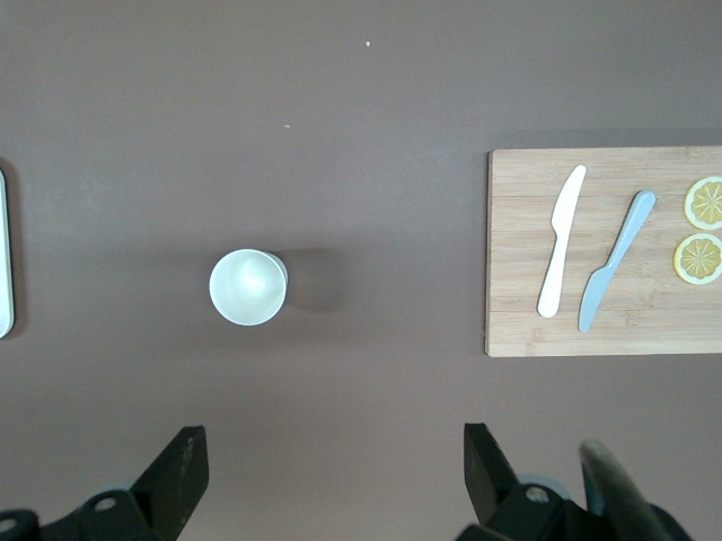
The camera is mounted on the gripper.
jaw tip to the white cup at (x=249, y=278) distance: 0.374m
